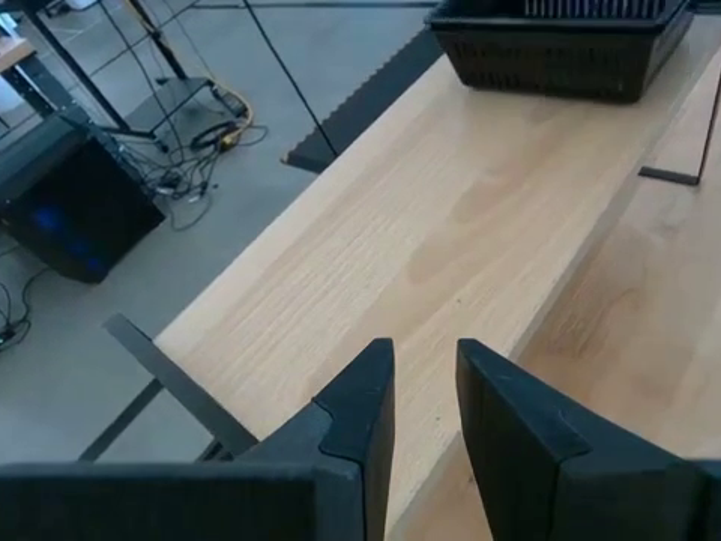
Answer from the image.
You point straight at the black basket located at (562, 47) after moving 103 millimeters right and 86 millimeters up.
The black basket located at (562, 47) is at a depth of 304 millimeters.
